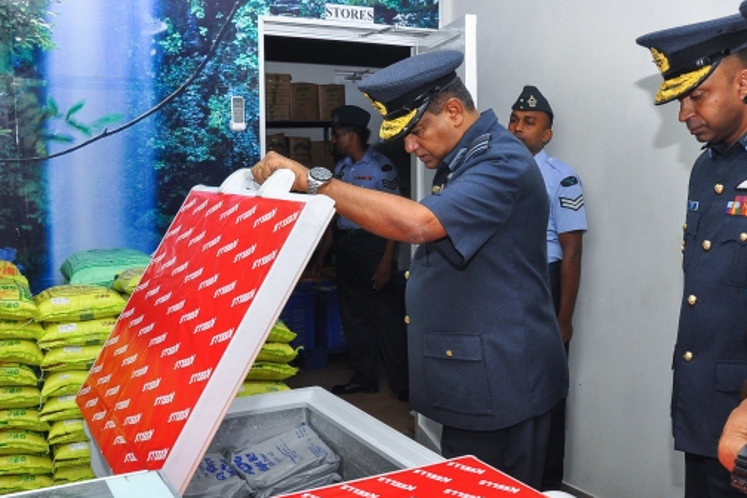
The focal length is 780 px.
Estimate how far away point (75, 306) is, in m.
2.61
